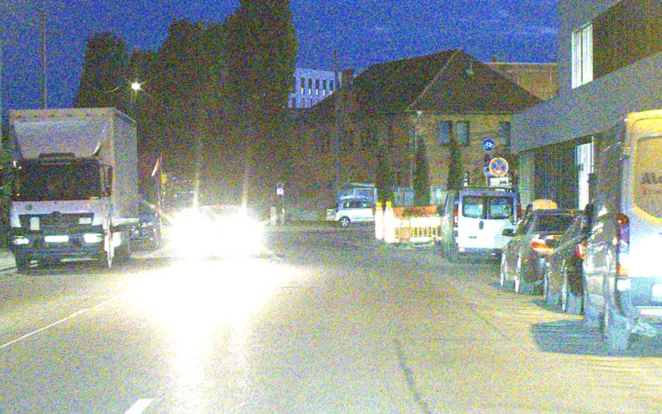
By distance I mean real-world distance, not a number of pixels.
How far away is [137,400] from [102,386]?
1200 millimetres

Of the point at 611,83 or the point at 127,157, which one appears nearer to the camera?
the point at 127,157

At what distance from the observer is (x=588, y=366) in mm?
18668

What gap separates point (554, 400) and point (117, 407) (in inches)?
134

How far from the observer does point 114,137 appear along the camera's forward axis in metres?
48.7

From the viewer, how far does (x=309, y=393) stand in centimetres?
1583

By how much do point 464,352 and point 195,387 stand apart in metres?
4.73

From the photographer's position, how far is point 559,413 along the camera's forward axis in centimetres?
1459

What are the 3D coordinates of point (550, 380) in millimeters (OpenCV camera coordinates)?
(1894, 1485, 17277)

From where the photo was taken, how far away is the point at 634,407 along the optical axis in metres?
15.1

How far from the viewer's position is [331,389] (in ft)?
52.7

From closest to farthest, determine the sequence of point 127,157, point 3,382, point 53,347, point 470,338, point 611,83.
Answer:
point 3,382 → point 53,347 → point 470,338 → point 127,157 → point 611,83

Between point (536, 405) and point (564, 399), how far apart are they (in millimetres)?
533

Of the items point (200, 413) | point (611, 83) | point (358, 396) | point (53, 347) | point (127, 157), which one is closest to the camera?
point (200, 413)

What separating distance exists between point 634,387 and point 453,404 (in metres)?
2.24

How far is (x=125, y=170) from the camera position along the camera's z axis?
4931 cm

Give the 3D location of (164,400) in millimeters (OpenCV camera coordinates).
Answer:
(-1249, 1447, 15126)

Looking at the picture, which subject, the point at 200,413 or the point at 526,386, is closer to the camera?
the point at 200,413

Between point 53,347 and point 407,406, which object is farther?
point 53,347

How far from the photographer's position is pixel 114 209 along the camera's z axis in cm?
4791

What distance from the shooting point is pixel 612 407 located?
15030 millimetres

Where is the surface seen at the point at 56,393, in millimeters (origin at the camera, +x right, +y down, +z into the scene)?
(-2139, 1445, 15687)

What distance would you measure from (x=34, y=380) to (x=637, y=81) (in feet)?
130
